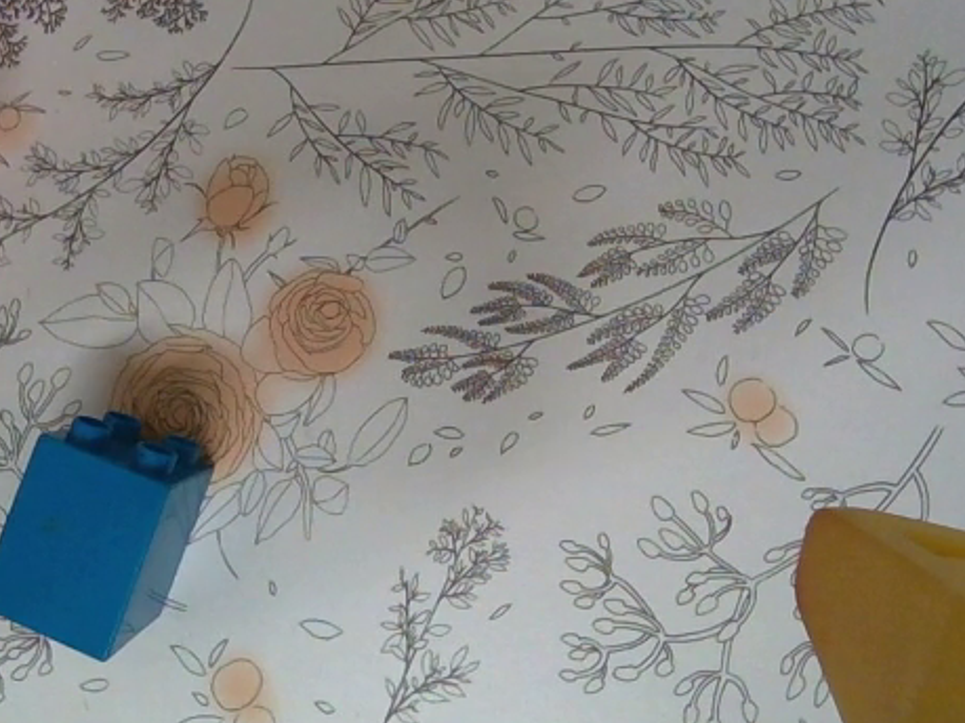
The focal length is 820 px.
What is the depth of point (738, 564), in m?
0.186
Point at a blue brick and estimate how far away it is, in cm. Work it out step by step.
Pixel: (108, 503)
Edges: (14, 498), (176, 563)
Apparent size = sqrt((176 - 14)^2 + (563 - 498)^2) = 175 px
Real size: about 4.0 cm
Depth = focal length * real size / apparent size = 820 * 4.0 / 175 = 18.7 cm
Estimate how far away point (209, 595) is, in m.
0.199
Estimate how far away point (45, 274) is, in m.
0.214
